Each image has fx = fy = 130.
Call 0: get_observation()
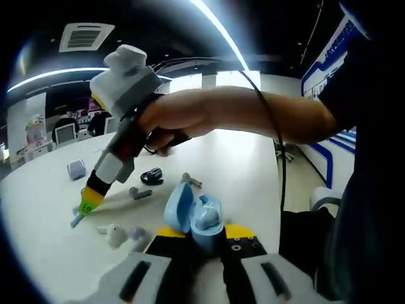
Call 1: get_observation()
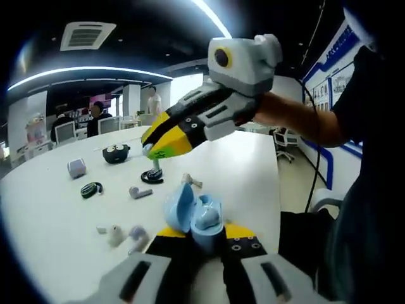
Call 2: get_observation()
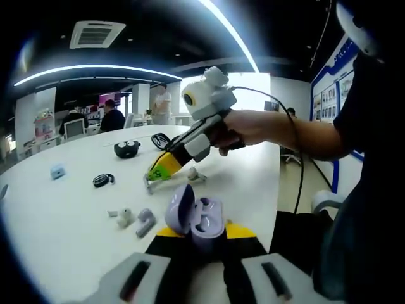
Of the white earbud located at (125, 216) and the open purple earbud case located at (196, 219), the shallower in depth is the open purple earbud case.
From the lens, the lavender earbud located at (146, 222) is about 11.5 cm away.
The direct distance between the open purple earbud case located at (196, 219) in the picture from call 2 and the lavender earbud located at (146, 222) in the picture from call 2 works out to 6.6 cm.
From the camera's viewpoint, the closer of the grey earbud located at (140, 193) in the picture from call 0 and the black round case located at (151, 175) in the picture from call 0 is the grey earbud.
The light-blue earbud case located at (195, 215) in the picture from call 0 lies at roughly 9.1 cm from the camera.
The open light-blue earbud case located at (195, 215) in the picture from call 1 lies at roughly 8.9 cm from the camera.
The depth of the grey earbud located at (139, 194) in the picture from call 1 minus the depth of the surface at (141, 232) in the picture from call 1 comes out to 6.2 cm.
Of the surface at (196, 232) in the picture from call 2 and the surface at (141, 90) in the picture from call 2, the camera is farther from the surface at (141, 90) in the picture from call 2.
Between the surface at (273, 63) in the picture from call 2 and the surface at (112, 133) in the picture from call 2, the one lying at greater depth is the surface at (273, 63) in the picture from call 2.
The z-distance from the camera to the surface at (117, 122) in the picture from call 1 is 166.3 cm.
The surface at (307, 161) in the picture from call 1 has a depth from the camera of 250.0 cm.
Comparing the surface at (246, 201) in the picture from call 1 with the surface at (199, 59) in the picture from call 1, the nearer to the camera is the surface at (246, 201) in the picture from call 1.
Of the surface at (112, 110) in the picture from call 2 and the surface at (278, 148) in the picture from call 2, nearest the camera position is the surface at (278, 148) in the picture from call 2.
